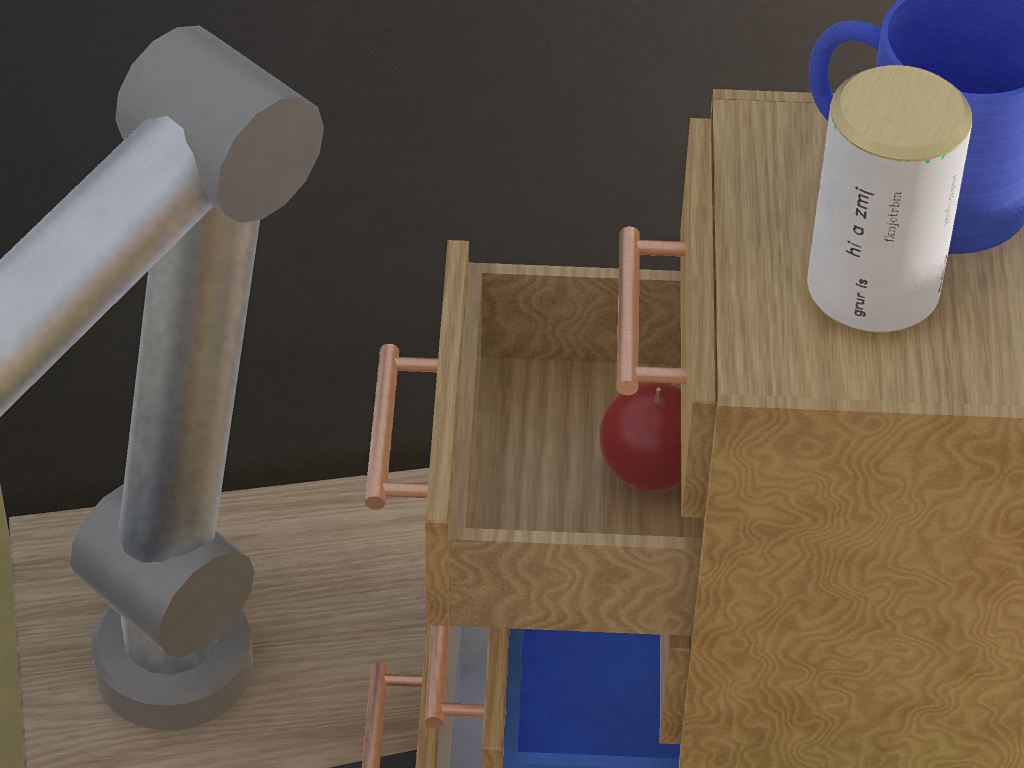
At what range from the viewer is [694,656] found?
4.764 ft

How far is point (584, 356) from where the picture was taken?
1.591m

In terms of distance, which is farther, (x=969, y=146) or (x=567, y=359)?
(x=567, y=359)

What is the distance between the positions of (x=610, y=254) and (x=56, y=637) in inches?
18.67

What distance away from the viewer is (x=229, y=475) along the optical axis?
6.748ft

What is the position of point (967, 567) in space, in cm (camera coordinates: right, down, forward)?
(23.1, 9.3, 139.0)

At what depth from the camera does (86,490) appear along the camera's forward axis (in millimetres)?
2042

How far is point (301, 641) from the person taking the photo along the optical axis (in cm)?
183.4

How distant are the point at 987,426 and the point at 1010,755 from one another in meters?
0.271

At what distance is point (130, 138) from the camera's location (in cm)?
150.8

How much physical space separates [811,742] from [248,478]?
67.8cm

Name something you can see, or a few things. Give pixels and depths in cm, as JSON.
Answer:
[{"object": "can", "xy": [887, 197], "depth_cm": 127.4}]

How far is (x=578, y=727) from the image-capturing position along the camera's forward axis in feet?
5.430

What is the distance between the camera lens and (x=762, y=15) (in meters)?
1.817

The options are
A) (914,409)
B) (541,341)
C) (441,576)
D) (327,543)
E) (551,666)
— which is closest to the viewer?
(914,409)

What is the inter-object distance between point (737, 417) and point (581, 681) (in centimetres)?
40.6

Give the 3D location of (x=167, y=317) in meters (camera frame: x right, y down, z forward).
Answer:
(-0.200, -0.039, 1.585)

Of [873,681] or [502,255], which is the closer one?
[873,681]
